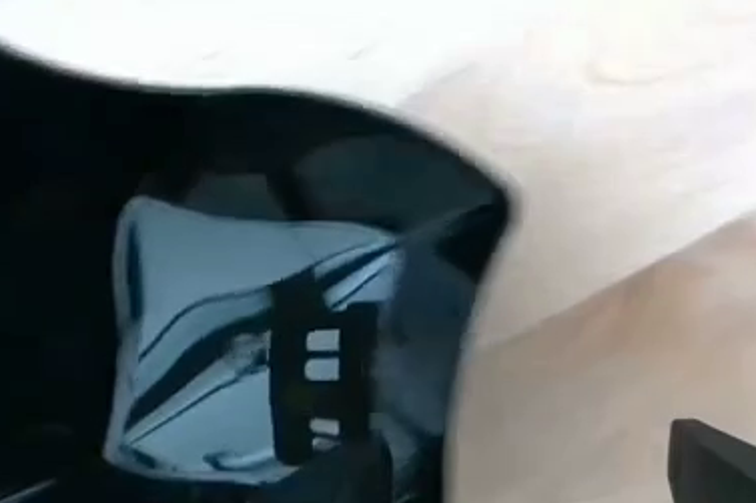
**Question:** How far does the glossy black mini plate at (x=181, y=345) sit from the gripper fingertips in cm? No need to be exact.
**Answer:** 6 cm

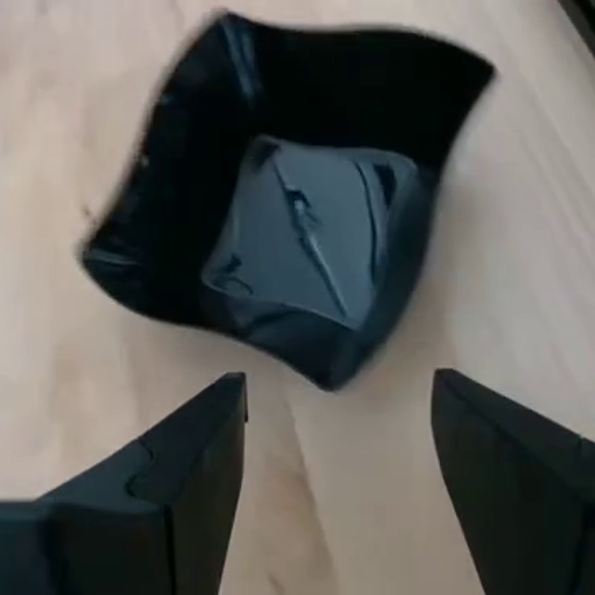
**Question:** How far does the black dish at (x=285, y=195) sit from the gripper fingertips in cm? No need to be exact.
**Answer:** 6 cm

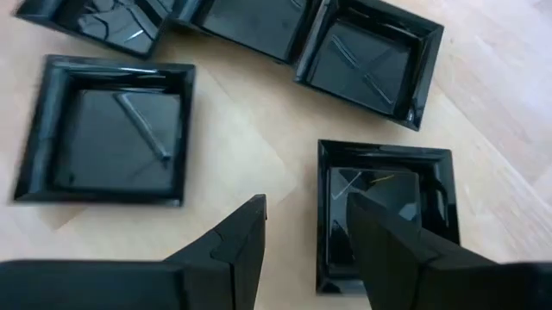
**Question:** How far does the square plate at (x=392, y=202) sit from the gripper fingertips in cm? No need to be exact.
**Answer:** 4 cm

